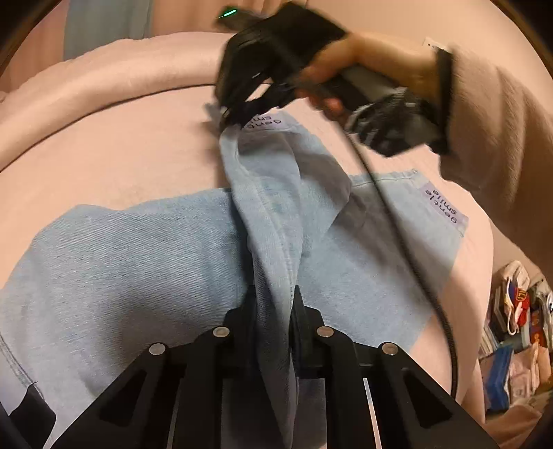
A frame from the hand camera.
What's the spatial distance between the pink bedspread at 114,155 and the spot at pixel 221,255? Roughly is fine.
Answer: I get 20 centimeters.
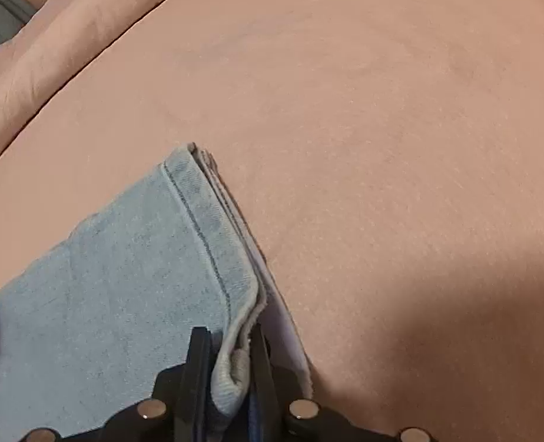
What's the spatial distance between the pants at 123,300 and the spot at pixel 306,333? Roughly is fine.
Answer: I get 9 centimeters.
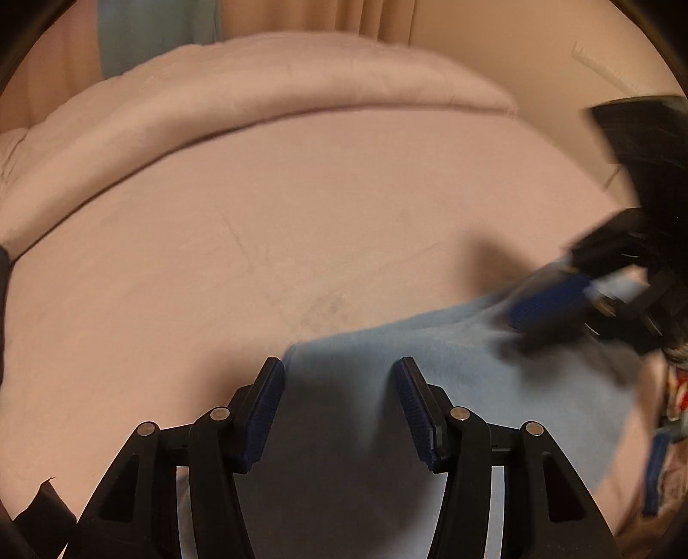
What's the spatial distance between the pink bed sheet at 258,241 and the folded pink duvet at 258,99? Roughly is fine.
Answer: I get 24 centimeters.
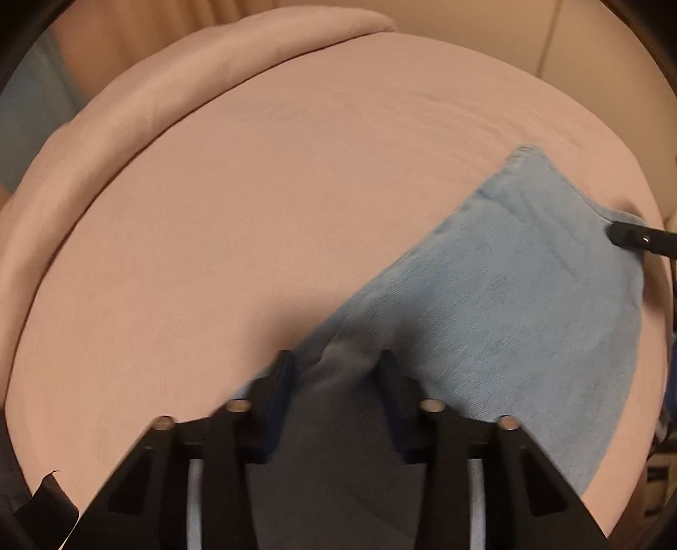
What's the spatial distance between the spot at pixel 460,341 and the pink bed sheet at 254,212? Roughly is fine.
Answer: I get 14 centimeters.
